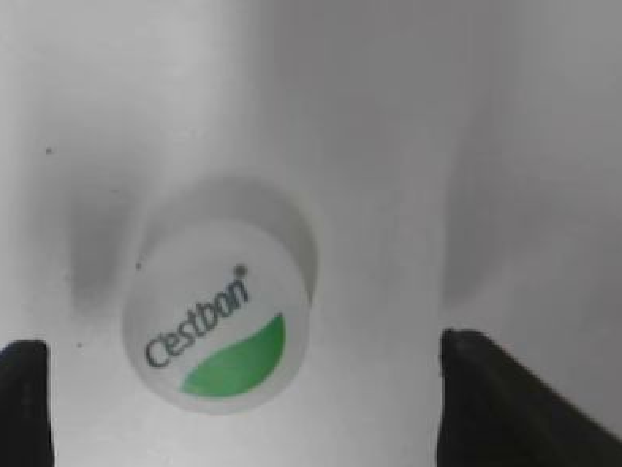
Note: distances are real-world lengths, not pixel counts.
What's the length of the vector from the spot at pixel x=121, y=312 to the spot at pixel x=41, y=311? 0.014 m.
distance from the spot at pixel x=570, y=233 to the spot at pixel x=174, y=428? 0.076 m.
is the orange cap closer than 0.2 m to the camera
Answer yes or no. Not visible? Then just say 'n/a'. n/a
